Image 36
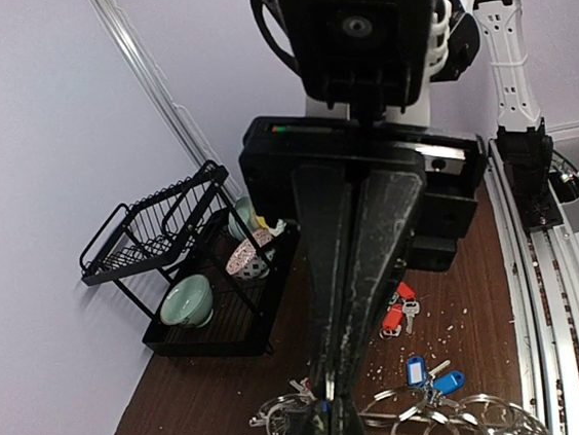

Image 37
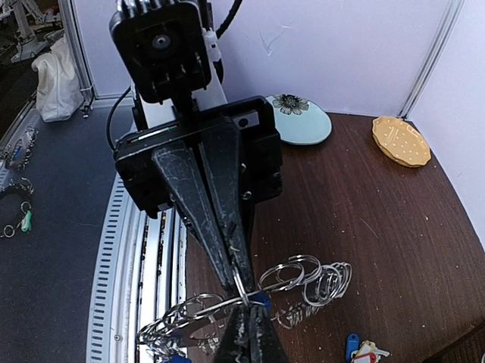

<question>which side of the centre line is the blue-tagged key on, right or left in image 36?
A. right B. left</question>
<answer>A</answer>
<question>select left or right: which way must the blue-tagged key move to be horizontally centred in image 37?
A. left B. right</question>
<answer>A</answer>
